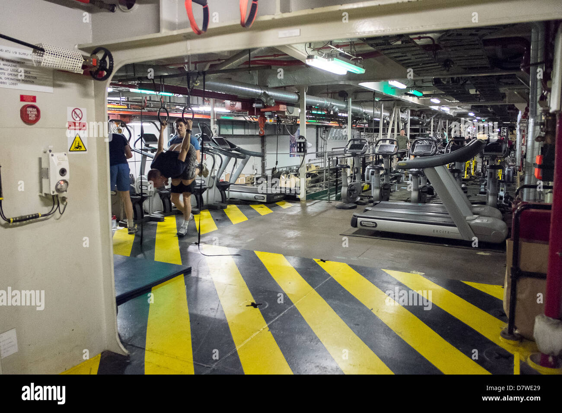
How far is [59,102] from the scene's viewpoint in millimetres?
2680

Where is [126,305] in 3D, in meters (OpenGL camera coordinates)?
(-1.60, -1.02, -3.97)

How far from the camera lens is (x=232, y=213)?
30.5 ft

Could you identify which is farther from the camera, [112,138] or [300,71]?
[300,71]

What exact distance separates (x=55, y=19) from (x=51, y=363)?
238 centimetres

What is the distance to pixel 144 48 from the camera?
9.14ft

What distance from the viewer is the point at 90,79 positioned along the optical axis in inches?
112

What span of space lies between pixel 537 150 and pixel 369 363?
3805mm

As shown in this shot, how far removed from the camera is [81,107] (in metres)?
2.81

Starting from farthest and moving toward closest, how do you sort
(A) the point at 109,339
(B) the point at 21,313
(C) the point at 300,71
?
(C) the point at 300,71 → (A) the point at 109,339 → (B) the point at 21,313

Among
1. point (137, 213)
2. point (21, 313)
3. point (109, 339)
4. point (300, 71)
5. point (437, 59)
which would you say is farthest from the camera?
point (300, 71)

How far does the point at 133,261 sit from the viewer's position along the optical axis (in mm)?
5020

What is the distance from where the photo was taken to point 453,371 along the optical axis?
277 centimetres

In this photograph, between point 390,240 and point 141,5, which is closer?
point 141,5

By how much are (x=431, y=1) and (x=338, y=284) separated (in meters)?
3.19

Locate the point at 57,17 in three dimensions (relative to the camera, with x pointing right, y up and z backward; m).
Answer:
(-1.51, 1.28, -2.61)

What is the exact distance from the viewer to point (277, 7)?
2326 mm

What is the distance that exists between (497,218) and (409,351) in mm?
4164

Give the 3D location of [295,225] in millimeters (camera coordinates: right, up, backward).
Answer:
(285, -390, -7824)

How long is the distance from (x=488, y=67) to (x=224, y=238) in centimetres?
544

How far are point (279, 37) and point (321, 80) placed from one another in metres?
7.12
